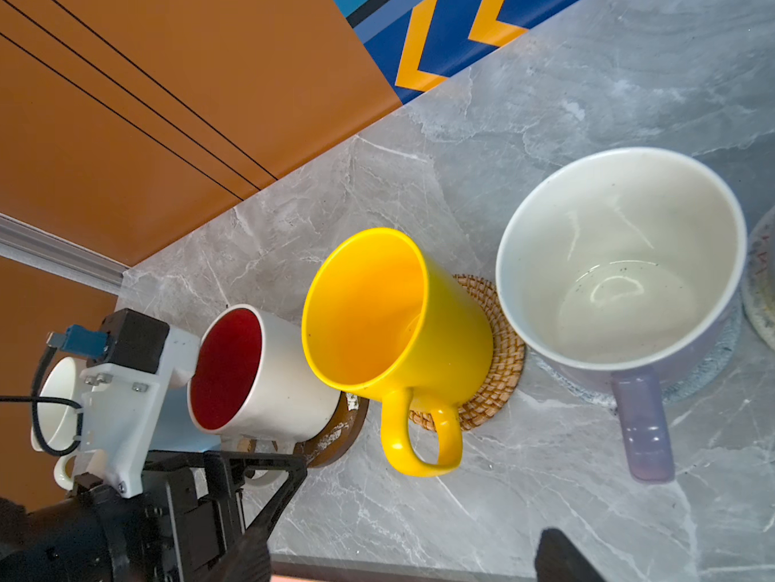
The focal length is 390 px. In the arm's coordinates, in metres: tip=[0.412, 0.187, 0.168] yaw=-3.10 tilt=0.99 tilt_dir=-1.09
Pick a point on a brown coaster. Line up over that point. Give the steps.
Brown coaster: pixel (476, 412)
Spot straight below the gripper: (555, 518)
Gap right in the image ≈ -0.040 m
Gap up in the image ≈ 0.059 m
Image right, in the arm's axes = (cos(yaw), sin(yaw)) = (cos(-3.10), sin(-3.10)) = (-0.999, -0.042)
Image up, in the arm's axes = (-sin(yaw), cos(yaw)) = (0.042, -0.999)
Move = gap right * image right + gap up * image up = -0.040 * (-0.999, -0.042) + 0.059 * (0.042, -0.999) = (0.042, -0.057) m
Target = tip + move = (0.412, 0.187) + (0.042, -0.057) = (0.454, 0.130) m
Distance to move = sqrt(0.042^2 + (-0.057)^2) = 0.071 m
Lined up to begin with (within 0.02 m)? 0.071 >= 0.02, so no
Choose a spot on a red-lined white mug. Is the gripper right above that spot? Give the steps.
Red-lined white mug: pixel (259, 394)
Spot straight below the gripper: (555, 518)
Gap right in the image ≈ -0.150 m
Gap up in the image ≈ 0.068 m
Image right, in the arm's axes = (cos(yaw), sin(yaw)) = (cos(-3.10), sin(-3.10)) = (-0.999, -0.042)
Image up, in the arm's axes = (-sin(yaw), cos(yaw)) = (0.042, -0.999)
Move = gap right * image right + gap up * image up = -0.150 * (-0.999, -0.042) + 0.068 * (0.042, -0.999) = (0.153, -0.062) m
Target = tip + move = (0.412, 0.187) + (0.153, -0.062) = (0.565, 0.125) m
Distance to move = sqrt(0.153^2 + (-0.062)^2) = 0.165 m
Lined up (within 0.02 m)? 0.165 >= 0.02, so no
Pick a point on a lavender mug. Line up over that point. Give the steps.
Lavender mug: pixel (621, 251)
Spot straight below the gripper: (555, 518)
Gap right in the image ≈ 0.060 m
Gap up in the image ≈ 0.130 m
Image right, in the arm's axes = (cos(yaw), sin(yaw)) = (cos(-3.10), sin(-3.10)) = (-0.999, -0.042)
Image up, in the arm's axes = (-sin(yaw), cos(yaw)) = (0.042, -0.999)
Move = gap right * image right + gap up * image up = 0.060 * (-0.999, -0.042) + 0.130 * (0.042, -0.999) = (-0.054, -0.132) m
Target = tip + move = (0.412, 0.187) + (-0.054, -0.132) = (0.358, 0.055) m
Distance to move = sqrt((-0.054)^2 + (-0.132)^2) = 0.143 m
Lined up to begin with (within 0.02 m)? 0.143 >= 0.02, so no
